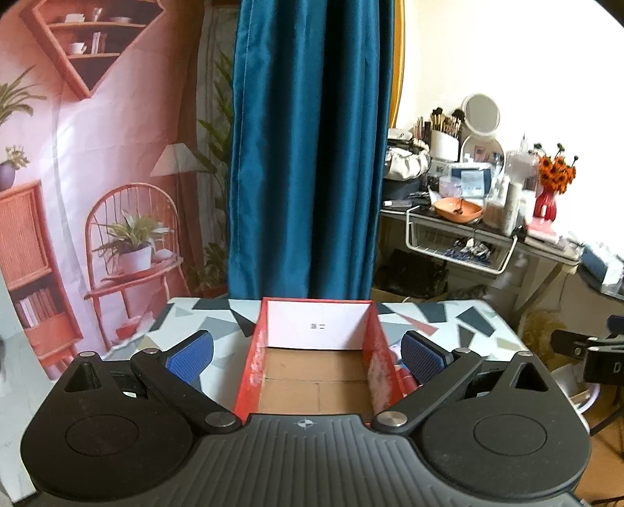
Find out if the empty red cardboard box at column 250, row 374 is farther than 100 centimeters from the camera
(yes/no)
no
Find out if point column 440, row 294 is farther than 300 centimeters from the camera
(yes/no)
no
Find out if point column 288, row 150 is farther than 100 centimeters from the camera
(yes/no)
no
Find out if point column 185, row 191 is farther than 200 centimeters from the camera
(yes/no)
no
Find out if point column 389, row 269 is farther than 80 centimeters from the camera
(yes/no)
yes
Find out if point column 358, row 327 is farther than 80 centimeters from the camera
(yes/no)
no
